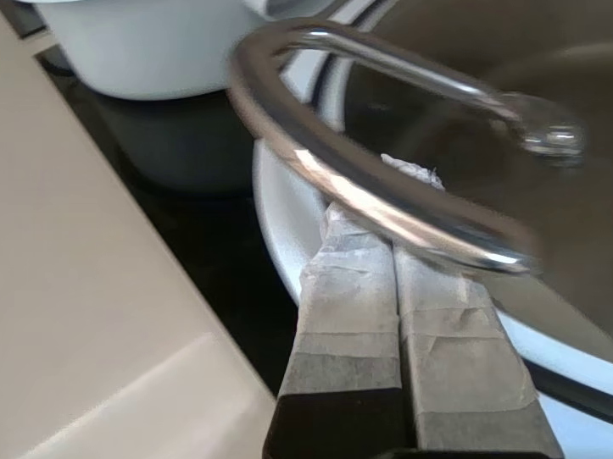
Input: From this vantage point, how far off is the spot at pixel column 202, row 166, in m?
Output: Around 0.426 meters.
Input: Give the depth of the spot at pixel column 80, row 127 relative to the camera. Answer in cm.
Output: Roughly 51.1 centimeters.
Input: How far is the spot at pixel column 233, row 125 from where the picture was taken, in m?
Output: It's 0.458 meters away.
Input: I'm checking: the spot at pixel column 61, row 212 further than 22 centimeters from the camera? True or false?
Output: True.
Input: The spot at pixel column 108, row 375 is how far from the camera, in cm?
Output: Estimated at 30.6 centimeters.
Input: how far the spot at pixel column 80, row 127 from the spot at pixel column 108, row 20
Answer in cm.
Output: Looks like 11.2 centimeters.
